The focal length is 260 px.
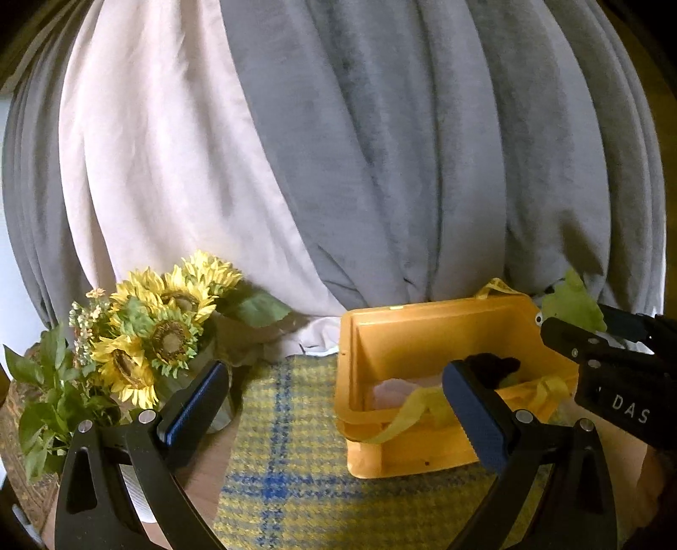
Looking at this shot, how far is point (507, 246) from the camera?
1.288 feet

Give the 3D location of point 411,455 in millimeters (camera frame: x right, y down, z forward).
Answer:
(89, 198, 254)

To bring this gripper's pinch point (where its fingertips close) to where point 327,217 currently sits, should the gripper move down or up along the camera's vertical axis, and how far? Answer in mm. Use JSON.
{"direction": "up", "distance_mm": 129}

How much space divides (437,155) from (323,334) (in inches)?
14.58

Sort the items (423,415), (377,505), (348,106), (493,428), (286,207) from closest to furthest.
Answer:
(493,428) < (423,415) < (377,505) < (348,106) < (286,207)

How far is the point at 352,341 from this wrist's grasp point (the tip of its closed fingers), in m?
0.19

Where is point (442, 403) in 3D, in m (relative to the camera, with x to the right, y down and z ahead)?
(0.089, 0.097, 0.190)

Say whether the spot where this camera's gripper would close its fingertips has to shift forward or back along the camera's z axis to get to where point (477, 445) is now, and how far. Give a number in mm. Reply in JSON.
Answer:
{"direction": "back", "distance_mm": 63}

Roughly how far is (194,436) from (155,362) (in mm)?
193

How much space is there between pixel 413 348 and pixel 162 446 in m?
0.36

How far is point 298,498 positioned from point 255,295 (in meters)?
0.30

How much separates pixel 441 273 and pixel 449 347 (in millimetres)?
116

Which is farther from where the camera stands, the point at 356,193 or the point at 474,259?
the point at 474,259

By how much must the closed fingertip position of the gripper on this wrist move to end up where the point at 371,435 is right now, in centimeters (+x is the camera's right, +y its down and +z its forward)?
(3.2, 9.7, 7.4)

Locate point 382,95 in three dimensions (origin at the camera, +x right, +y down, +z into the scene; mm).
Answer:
(57, -234, 252)

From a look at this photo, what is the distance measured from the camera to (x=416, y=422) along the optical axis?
7.71 inches

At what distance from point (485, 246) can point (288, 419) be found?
391mm

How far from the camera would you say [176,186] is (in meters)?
0.33

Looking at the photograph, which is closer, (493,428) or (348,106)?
(493,428)

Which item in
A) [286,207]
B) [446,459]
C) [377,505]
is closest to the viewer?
[377,505]

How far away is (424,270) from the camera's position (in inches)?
15.29

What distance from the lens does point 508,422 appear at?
0.06m

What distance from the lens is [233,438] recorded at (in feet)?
1.10

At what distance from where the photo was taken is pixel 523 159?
284mm

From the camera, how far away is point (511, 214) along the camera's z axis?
35.7 centimetres

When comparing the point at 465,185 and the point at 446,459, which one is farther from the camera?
the point at 465,185

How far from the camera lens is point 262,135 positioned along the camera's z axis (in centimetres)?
32.7
